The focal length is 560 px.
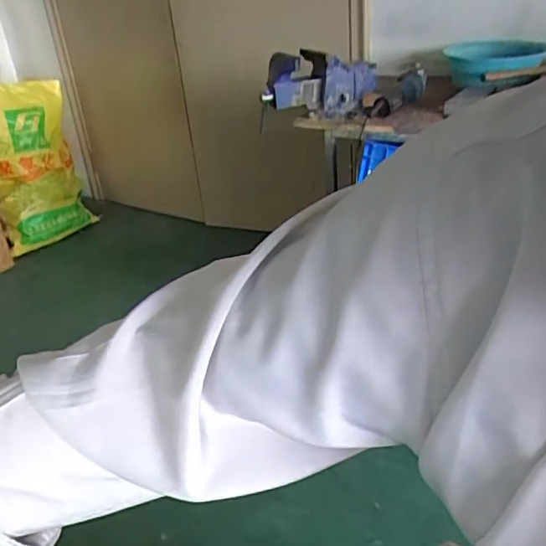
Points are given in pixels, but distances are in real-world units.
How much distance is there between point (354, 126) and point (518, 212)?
1.11 m

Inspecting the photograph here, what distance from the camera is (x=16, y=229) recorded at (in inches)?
90.81

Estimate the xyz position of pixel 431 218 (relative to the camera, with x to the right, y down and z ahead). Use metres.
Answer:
(0.063, -0.021, 0.219)

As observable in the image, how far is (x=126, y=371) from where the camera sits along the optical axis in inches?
13.08

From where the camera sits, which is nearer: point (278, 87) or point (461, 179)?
point (461, 179)

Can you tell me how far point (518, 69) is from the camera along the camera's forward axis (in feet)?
4.03

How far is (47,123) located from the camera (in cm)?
260.1

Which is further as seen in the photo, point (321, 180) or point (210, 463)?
point (321, 180)

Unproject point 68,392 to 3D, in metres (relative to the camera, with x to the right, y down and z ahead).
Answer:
(-0.123, 0.071, 0.333)

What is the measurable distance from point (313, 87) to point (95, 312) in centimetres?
125.3

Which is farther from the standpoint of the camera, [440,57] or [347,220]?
[440,57]

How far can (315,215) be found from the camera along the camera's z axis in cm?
29.5

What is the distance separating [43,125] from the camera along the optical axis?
2.56 metres

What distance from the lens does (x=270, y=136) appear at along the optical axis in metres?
1.29

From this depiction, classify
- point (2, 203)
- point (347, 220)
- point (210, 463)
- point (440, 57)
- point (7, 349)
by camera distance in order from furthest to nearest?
point (2, 203) → point (7, 349) → point (440, 57) → point (210, 463) → point (347, 220)

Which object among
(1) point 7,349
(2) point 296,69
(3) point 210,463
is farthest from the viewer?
(1) point 7,349

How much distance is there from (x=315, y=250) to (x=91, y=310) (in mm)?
1936

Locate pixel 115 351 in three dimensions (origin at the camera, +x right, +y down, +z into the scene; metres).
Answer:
(-0.095, 0.047, 0.334)

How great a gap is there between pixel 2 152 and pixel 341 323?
7.605ft

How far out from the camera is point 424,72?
129.1 centimetres

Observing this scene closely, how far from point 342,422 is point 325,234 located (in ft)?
0.33

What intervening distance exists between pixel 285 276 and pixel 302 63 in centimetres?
100.2

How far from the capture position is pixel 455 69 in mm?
1286
